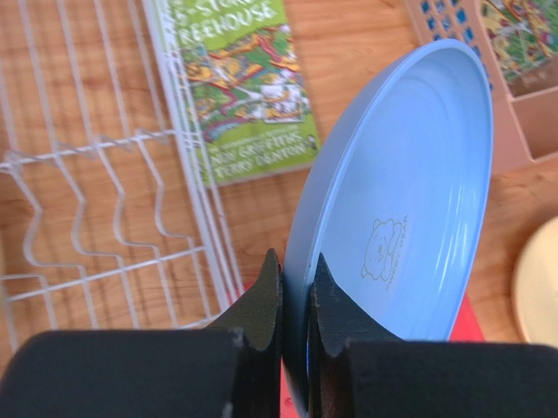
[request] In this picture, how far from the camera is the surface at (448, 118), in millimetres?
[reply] Roughly 187 mm from the viewpoint.
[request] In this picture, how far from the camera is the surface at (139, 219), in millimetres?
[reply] Roughly 357 mm from the viewpoint.
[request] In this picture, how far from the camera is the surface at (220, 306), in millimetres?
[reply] Roughly 356 mm from the viewpoint.
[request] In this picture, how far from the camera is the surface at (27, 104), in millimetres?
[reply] Roughly 355 mm from the viewpoint.
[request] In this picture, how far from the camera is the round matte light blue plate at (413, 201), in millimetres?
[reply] Roughly 198 mm from the viewpoint.
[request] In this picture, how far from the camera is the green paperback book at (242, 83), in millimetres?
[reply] Roughly 367 mm from the viewpoint.
